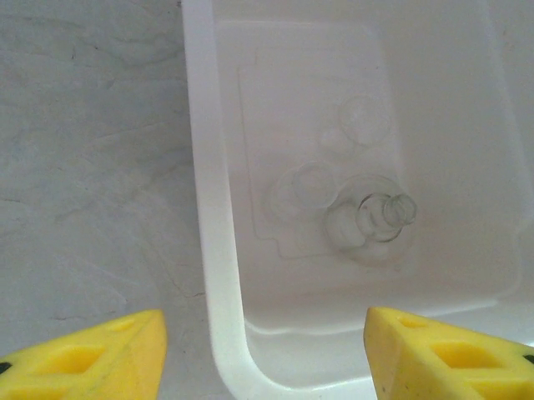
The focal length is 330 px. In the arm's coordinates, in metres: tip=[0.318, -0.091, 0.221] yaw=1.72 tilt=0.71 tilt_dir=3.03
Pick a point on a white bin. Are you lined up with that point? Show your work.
White bin: pixel (209, 208)
Going straight down, the gripper lands at: (247, 313)
Gap right in the image ≈ -0.015 m
Gap up in the image ≈ 0.039 m
Image right, in the arm's axes = (cos(yaw), sin(yaw)) = (cos(1.72), sin(1.72)) = (-0.149, 0.989)
Image up, in the arm's axes = (-sin(yaw), cos(yaw)) = (-0.989, -0.149)
Move = gap right · image right + gap up · image up = -0.015 · (-0.149, 0.989) + 0.039 · (-0.989, -0.149) = (-0.036, -0.021) m
Goal = tip + move = (0.318, -0.091) + (-0.036, -0.021) = (0.282, -0.112) m
Distance to move = √((-0.036)² + (-0.021)²) = 0.042 m
Lined up (within 0.02 m)? 0.042 ≥ 0.02, so no
